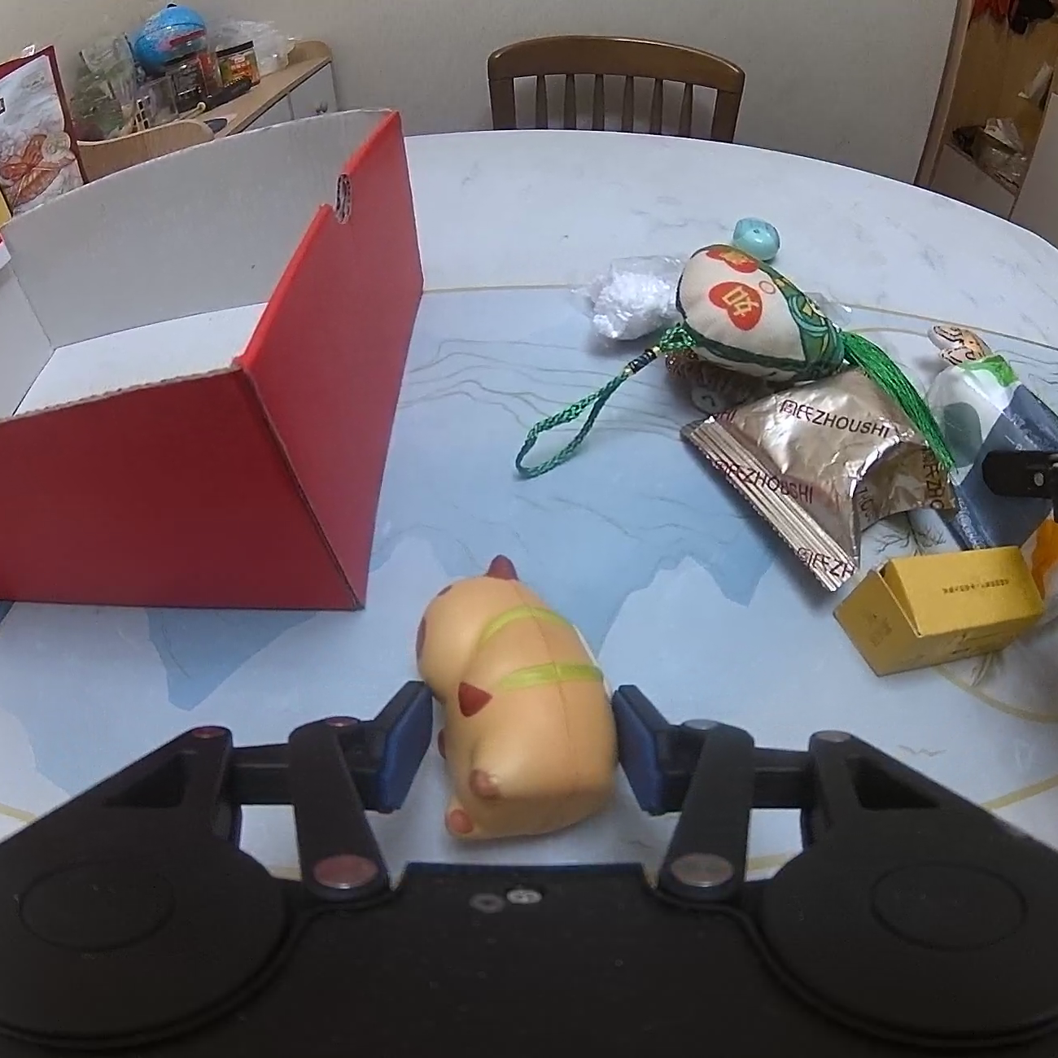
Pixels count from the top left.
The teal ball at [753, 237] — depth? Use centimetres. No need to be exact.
The teal ball at [753, 237] sits about 32 cm away.

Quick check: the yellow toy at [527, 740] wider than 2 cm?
Yes

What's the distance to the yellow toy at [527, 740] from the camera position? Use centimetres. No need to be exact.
Approximately 13 cm.

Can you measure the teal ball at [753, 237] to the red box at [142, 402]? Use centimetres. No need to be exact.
approx 35 cm

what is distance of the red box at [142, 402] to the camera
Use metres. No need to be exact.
0.12 m from the camera.

